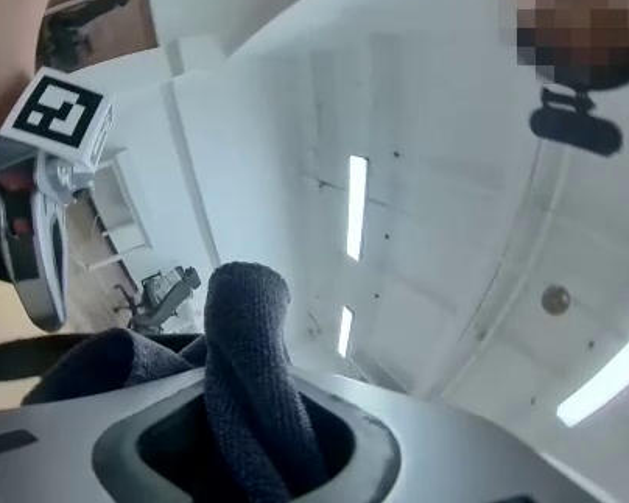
Distance between the spot at (349, 288) and the spot at (400, 376) please
In m, please. Answer in JSON.
=> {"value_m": 1.77}
Distance between the spot at (435, 182) and the spot at (435, 309) please
In m, please. Answer in JSON.
=> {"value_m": 1.56}
Distance between the spot at (81, 125) and the spot at (223, 145) please
In m, please. Answer in JSON.
=> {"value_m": 3.21}
Is the spot at (81, 125) nearer the camera than the spot at (223, 145), or is it the reverse? Answer in JSON.
=> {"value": "spot at (81, 125)"}
is the spot at (400, 376) closer than 5.2 metres to the camera
Answer in JSON.
=> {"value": true}
Distance of the spot at (435, 309) from the lens (m)? Answer in JSON.
=> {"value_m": 3.00}
what depth is the spot at (349, 288) at
In m, please. Answer in JSON.
=> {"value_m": 4.17}
Compare the spot at (45, 139) with the spot at (435, 182): which one is closer to the camera? Answer in JSON.
=> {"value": "spot at (45, 139)"}
